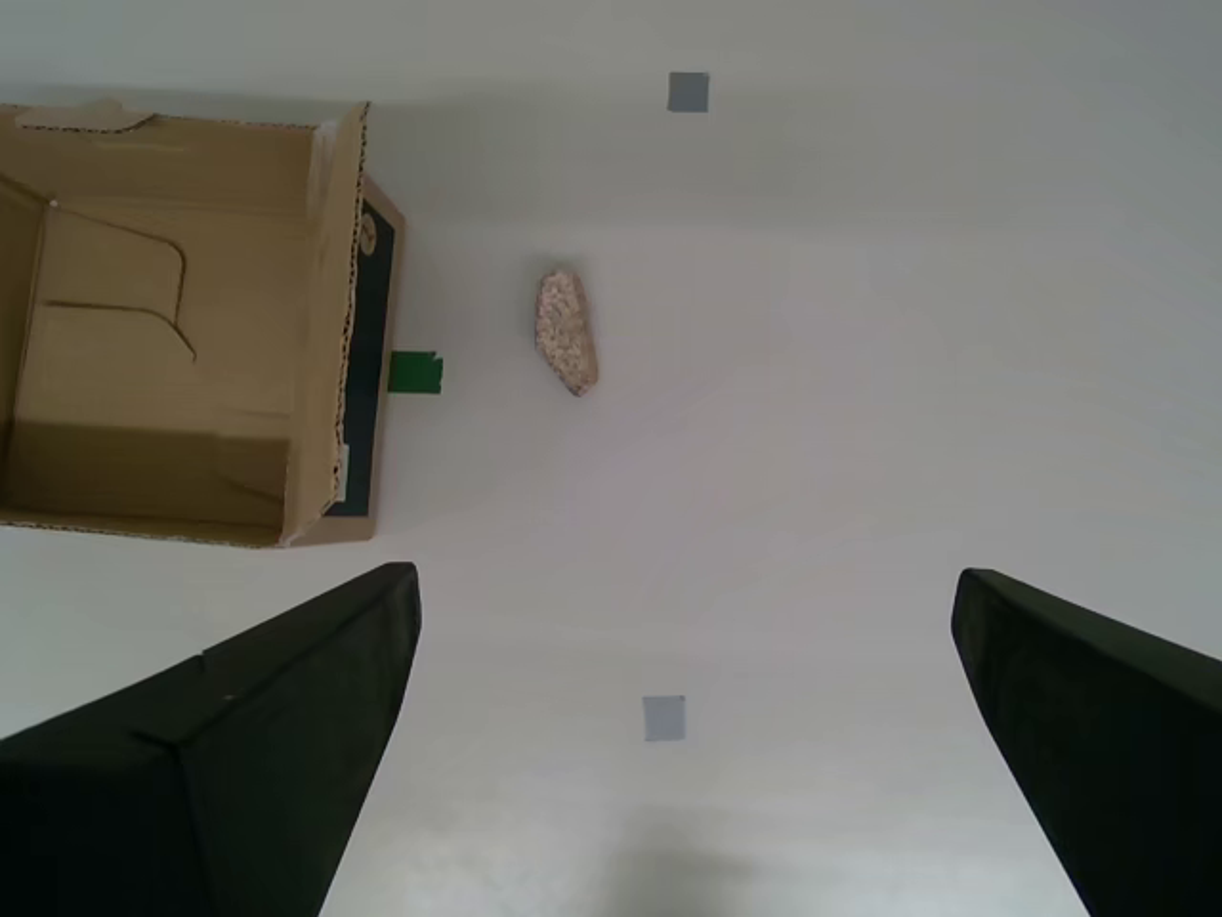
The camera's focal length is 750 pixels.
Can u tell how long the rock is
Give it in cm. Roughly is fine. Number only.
7

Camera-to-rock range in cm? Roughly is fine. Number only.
41

